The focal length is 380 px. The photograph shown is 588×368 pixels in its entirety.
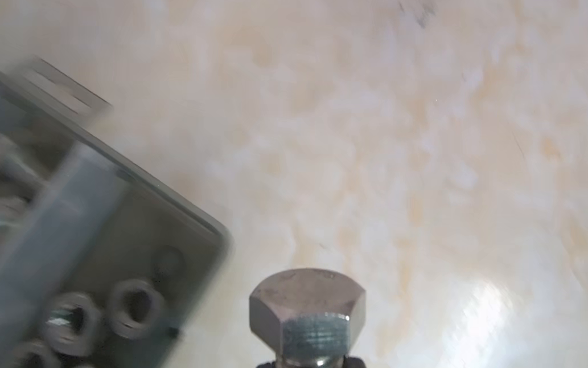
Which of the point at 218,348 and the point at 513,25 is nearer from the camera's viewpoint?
the point at 218,348

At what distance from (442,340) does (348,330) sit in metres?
0.14

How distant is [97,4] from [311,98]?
5.24 inches

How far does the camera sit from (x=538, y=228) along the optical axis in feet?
0.69

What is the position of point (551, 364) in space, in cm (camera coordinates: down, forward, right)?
(8.7, 19.9, 13.4)

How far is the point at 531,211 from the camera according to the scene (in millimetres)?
212

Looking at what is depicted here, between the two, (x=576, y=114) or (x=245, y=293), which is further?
(x=576, y=114)

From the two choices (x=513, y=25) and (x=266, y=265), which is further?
(x=513, y=25)

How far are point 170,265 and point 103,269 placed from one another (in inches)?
1.26

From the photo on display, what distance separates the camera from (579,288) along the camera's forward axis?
0.21 metres

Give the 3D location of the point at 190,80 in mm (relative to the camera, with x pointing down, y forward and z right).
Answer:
(-55, 213, -58)

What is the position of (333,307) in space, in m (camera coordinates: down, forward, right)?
(0.025, 0.083, 0.009)

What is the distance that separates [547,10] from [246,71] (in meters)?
0.19

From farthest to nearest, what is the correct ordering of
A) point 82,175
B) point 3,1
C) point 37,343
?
point 3,1
point 37,343
point 82,175

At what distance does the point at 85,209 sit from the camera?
0.17m

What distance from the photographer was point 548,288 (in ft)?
0.67

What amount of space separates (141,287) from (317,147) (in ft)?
0.36

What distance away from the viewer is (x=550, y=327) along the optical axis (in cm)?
20.2

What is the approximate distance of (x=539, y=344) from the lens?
200mm

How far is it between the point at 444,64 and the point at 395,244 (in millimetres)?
105

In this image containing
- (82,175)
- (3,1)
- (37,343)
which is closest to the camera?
(82,175)

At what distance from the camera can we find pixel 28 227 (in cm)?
14.1

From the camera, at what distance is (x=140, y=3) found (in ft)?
0.72
